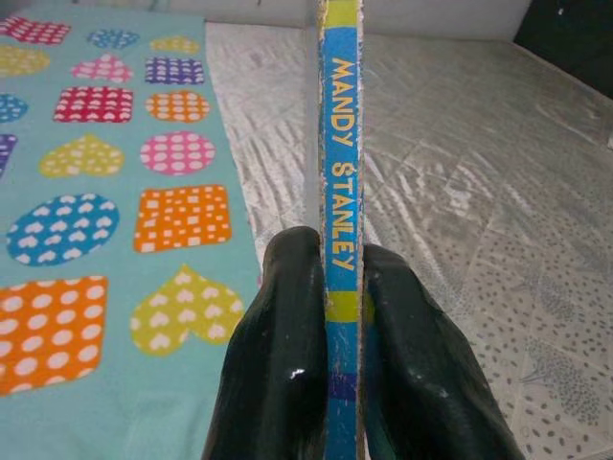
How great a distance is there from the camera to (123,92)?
30.95 inches

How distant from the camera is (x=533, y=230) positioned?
664 millimetres

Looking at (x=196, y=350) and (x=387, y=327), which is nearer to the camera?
(x=387, y=327)

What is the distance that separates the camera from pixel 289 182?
0.660 metres

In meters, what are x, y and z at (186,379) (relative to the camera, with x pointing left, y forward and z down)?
(0.127, 0.393, 0.152)

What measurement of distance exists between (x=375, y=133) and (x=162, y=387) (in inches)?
25.15

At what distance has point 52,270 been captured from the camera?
1.541 feet

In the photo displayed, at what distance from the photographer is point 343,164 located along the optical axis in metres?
0.076

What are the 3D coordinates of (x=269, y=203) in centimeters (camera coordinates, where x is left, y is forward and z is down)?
(6.6, 61.3, -4.2)

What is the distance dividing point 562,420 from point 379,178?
0.439 m

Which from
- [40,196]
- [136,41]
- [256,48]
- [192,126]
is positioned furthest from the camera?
[256,48]

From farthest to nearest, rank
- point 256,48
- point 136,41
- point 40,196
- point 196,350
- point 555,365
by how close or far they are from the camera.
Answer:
point 256,48, point 136,41, point 40,196, point 555,365, point 196,350

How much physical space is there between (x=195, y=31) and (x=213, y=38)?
53mm

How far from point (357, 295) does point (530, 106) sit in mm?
1242

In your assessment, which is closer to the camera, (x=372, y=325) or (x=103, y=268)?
(x=372, y=325)

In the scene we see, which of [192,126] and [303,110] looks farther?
[303,110]

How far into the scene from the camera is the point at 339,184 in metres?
0.076

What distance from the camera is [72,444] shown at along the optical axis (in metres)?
0.338

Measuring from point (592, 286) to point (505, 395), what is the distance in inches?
10.80

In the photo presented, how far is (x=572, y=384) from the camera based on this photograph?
457 millimetres

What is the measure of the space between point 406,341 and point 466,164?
80.6 cm

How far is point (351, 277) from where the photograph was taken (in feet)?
0.240

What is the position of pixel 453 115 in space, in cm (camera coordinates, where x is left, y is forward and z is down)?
(-35.0, 95.9, -28.3)
